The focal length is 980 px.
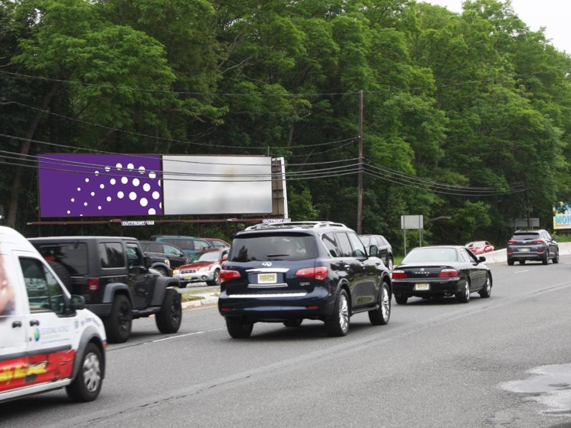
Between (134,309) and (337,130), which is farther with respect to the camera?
(337,130)

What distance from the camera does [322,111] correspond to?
71008 mm

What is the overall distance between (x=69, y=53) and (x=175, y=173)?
8.51 meters

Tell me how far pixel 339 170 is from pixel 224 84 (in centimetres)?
1204

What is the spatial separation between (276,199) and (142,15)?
1318cm

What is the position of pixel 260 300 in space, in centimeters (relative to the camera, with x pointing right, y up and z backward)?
(-39, -136, -1537)

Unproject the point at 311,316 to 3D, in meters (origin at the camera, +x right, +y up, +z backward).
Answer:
(0.41, -1.61, -15.37)

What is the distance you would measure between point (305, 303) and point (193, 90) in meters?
45.3

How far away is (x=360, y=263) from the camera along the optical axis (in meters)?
16.9

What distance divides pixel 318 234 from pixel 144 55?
127 ft

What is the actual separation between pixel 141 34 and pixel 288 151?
56.8ft

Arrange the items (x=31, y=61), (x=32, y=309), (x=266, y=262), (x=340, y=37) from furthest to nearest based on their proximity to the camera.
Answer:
1. (x=340, y=37)
2. (x=31, y=61)
3. (x=266, y=262)
4. (x=32, y=309)

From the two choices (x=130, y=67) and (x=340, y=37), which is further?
(x=340, y=37)

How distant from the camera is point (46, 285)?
9.42 meters

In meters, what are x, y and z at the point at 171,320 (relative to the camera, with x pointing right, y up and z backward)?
(-2.04, -1.91, -17.48)

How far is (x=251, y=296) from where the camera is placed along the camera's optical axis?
1544 cm

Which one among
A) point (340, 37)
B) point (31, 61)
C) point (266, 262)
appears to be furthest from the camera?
point (340, 37)

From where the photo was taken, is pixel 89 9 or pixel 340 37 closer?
pixel 89 9

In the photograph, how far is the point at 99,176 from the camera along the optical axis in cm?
5166

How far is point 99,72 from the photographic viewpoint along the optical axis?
5153 centimetres

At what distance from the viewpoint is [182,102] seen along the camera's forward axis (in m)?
57.2

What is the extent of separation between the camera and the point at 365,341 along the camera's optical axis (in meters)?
15.1

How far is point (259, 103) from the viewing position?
6378cm
